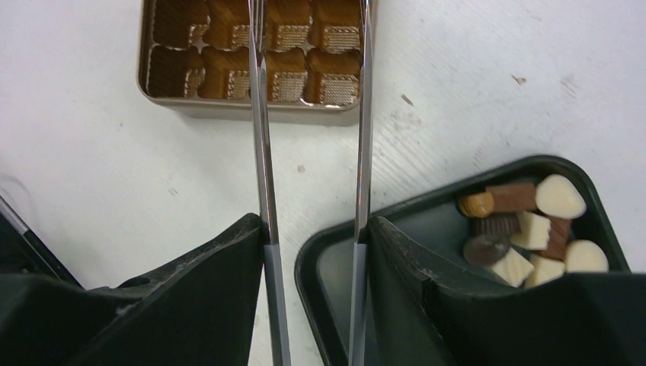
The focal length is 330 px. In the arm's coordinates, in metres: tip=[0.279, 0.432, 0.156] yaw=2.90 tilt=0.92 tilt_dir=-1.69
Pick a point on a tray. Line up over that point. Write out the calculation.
Tray: at (306, 267)
Where the gripper would land: (342, 210)
Gap right in the image ≈ -0.029 m
Gap up in the image ≈ -0.048 m
Image right, in the arm's axes = (cos(yaw), sin(yaw)) = (cos(2.90), sin(2.90)) = (-0.971, 0.239)
Image up, in the arm's axes = (-sin(yaw), cos(yaw)) = (-0.239, -0.971)
Move = gap right * image right + gap up * image up = -0.029 * (-0.971, 0.239) + (-0.048) * (-0.239, -0.971) = (0.040, 0.040) m
Goal = tip + move = (0.279, 0.432) + (0.040, 0.040) = (0.319, 0.472) m
Length of the move = sqrt(0.040^2 + 0.040^2) = 0.057 m
Lined up to begin with (within 0.02 m)? 0.057 >= 0.02, so no
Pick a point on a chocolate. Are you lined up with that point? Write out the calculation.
Chocolate: at (526, 229)
Where the gripper would land: (342, 210)
Gap right in the image ≈ 0.144 m
Gap up in the image ≈ -0.013 m
Image right, in the arm's axes = (cos(yaw), sin(yaw)) = (cos(2.90), sin(2.90)) = (-0.971, 0.239)
Image up, in the arm's axes = (-sin(yaw), cos(yaw)) = (-0.239, -0.971)
Move = gap right * image right + gap up * image up = 0.144 * (-0.971, 0.239) + (-0.013) * (-0.239, -0.971) = (-0.137, 0.047) m
Goal = tip + move = (0.279, 0.432) + (-0.137, 0.047) = (0.142, 0.479) m
Length of the move = sqrt((-0.137)^2 + 0.047^2) = 0.145 m
Lined up (within 0.02 m)? 0.145 >= 0.02, so no
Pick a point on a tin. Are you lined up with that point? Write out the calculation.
Tin: at (228, 109)
Where the gripper would land: (342, 210)
Gap right in the image ≈ -0.085 m
Gap up in the image ≈ 0.080 m
Image right, in the arm's axes = (cos(yaw), sin(yaw)) = (cos(2.90), sin(2.90)) = (-0.971, 0.239)
Image up, in the arm's axes = (-sin(yaw), cos(yaw)) = (-0.239, -0.971)
Move = gap right * image right + gap up * image up = -0.085 * (-0.971, 0.239) + 0.080 * (-0.239, -0.971) = (0.063, -0.098) m
Goal = tip + move = (0.279, 0.432) + (0.063, -0.098) = (0.342, 0.334) m
Length of the move = sqrt(0.063^2 + (-0.098)^2) = 0.117 m
Lined up (within 0.02 m)? 0.117 >= 0.02, so no
